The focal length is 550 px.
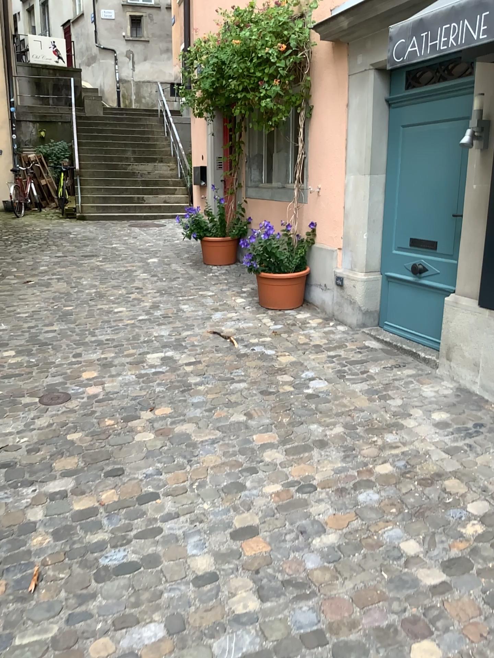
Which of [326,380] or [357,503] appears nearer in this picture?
[357,503]

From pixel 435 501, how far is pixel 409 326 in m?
2.03

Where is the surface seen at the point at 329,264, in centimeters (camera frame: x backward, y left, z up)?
(-494, -75, 51)

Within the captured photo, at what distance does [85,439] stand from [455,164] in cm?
294

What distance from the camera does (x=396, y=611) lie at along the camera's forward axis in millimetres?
1884

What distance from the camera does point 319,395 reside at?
136 inches

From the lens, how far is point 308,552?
7.07 ft

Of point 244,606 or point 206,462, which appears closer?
point 244,606

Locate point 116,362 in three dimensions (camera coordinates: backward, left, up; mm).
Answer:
(-3973, 942, -295)

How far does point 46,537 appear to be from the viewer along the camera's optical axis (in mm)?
2256

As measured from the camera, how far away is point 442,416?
125 inches

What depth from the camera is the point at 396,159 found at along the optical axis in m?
4.25

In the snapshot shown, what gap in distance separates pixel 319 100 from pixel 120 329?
8.83 ft

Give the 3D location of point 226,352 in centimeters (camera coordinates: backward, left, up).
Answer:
(-416, 15, -23)

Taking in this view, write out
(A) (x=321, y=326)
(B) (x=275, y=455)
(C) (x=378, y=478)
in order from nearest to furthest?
(C) (x=378, y=478) → (B) (x=275, y=455) → (A) (x=321, y=326)

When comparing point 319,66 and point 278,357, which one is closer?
point 278,357

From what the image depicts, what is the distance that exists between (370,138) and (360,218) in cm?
63

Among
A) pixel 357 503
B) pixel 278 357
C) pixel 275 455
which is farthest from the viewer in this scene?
pixel 278 357

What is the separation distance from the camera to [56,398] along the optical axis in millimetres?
3422

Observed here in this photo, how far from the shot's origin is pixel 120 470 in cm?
270

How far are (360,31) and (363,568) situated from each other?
151 inches

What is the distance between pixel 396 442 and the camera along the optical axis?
2.92m

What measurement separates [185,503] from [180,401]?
3.30 feet
